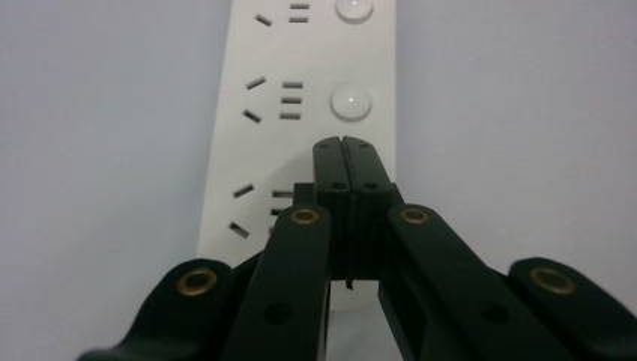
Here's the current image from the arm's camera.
the round white button at (350, 98) z-depth ... 5in
